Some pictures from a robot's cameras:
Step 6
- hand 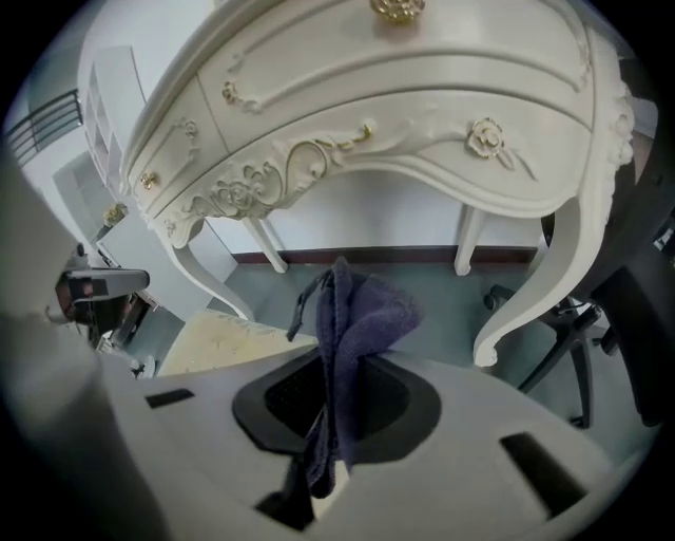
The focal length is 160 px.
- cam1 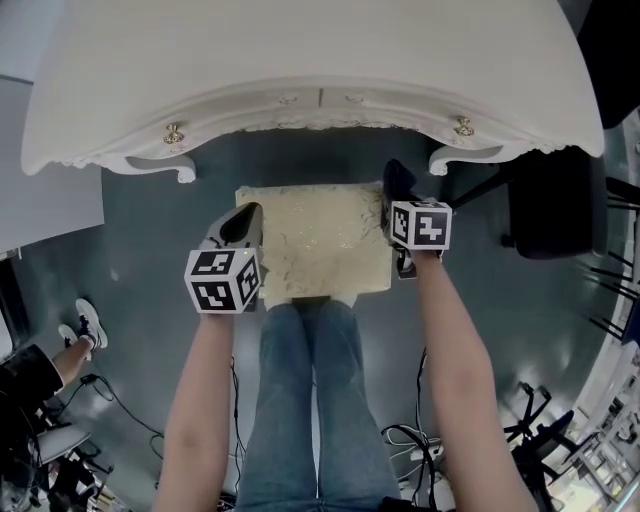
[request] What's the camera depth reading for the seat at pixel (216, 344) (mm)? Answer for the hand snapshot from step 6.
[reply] about 175 millimeters
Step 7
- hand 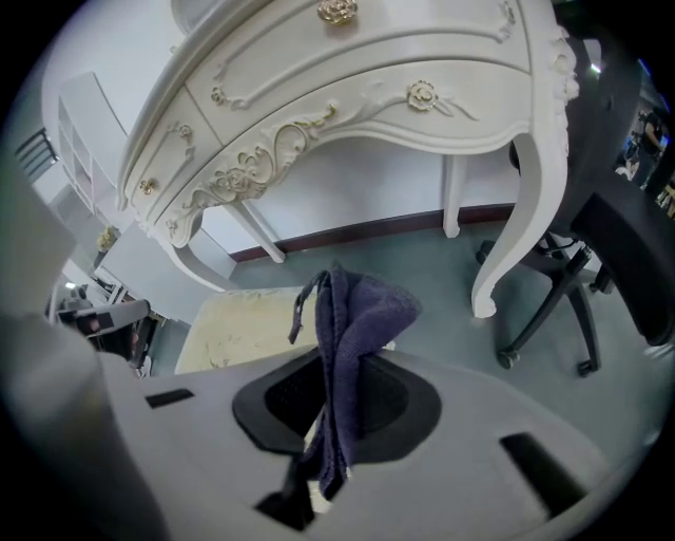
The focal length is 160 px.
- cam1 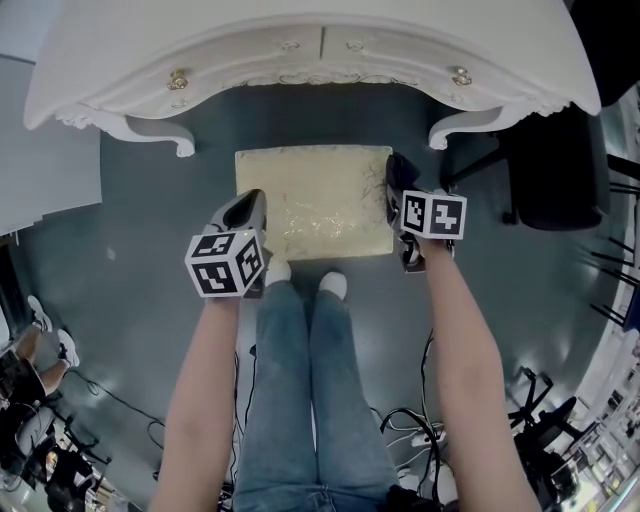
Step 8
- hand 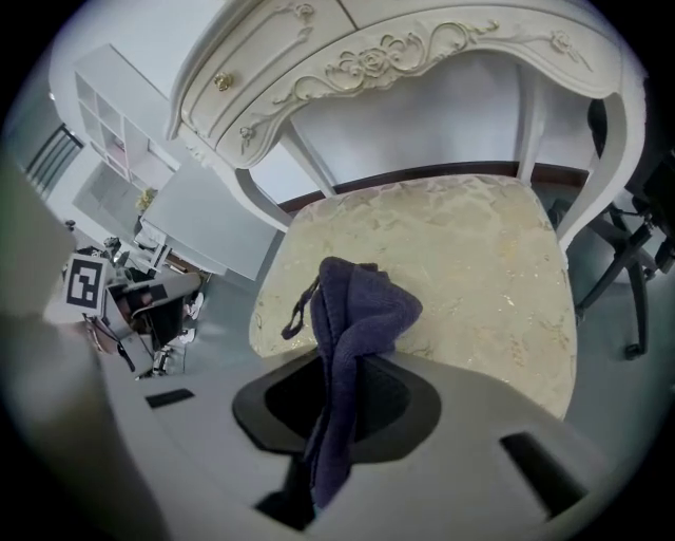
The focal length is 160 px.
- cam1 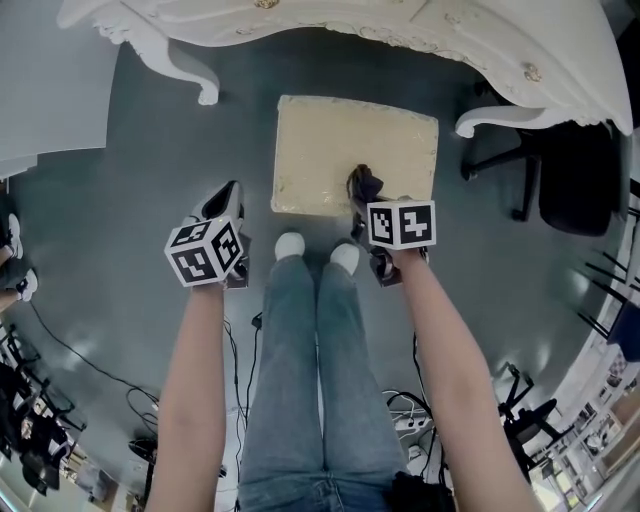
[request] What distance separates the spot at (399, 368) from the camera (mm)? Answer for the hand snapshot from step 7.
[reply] about 66 millimeters
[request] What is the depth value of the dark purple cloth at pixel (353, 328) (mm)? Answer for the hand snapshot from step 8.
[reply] about 87 millimeters
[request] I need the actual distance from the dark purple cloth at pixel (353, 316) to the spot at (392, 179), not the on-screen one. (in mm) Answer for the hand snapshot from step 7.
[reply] about 644 millimeters
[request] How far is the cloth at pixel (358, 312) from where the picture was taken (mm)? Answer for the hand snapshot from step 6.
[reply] about 94 millimeters
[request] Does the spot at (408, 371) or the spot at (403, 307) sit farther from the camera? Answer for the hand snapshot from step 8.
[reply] the spot at (403, 307)
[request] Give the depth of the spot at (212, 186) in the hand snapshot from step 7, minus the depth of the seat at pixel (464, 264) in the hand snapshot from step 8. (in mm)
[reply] 101 millimeters
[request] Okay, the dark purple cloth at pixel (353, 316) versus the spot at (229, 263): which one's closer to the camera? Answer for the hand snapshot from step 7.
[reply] the dark purple cloth at pixel (353, 316)
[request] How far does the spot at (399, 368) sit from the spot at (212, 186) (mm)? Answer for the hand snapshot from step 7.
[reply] about 331 millimeters
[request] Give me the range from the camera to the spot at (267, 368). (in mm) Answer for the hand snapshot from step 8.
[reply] about 63 millimeters
